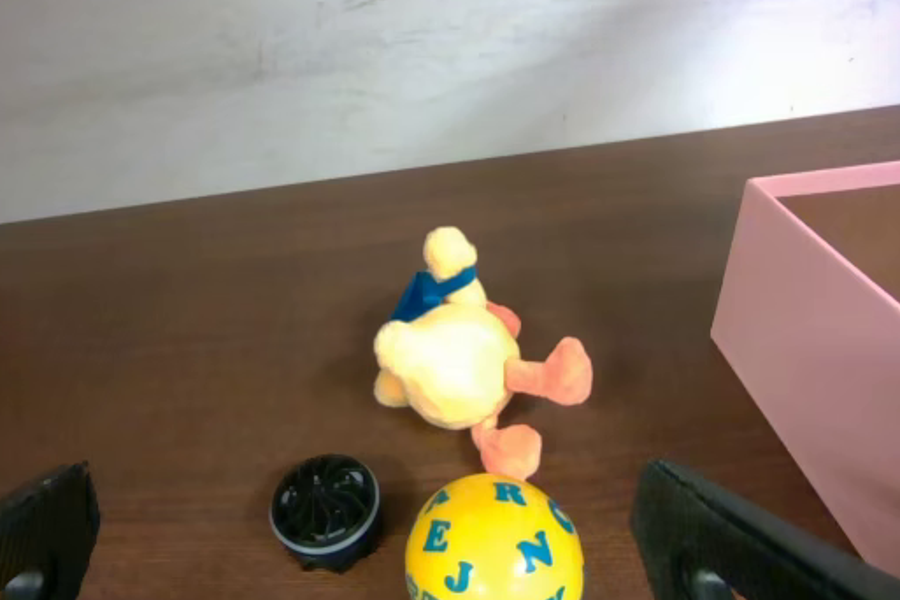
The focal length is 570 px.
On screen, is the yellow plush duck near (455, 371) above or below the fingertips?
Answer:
above
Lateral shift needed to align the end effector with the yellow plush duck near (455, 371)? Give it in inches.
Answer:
1.7 inches to the right
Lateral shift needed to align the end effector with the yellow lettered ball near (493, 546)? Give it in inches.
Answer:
1.8 inches to the right
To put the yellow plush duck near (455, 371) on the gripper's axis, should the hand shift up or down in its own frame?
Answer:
down
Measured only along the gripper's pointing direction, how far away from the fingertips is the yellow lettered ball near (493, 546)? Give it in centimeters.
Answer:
7.3 centimeters
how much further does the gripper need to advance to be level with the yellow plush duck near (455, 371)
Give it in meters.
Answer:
0.168 meters
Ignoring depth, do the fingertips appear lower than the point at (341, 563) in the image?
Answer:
no
